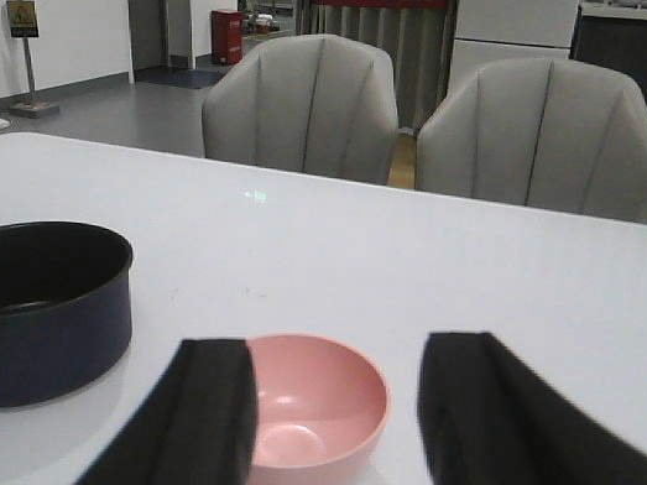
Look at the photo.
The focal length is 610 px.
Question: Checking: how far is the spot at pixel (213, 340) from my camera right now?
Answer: Its depth is about 11.2 cm.

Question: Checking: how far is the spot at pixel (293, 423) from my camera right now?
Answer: Its depth is about 46.2 cm.

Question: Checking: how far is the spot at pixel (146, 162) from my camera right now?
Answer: Its depth is about 102.5 cm.

